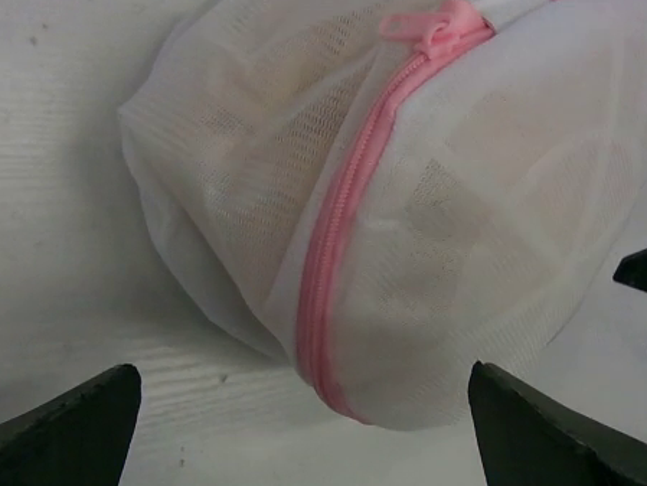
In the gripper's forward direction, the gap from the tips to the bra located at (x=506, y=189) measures 0.032 metres.
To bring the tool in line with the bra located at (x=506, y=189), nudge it right.
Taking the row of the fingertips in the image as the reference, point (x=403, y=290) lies above it.
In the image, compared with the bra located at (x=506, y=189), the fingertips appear lower.
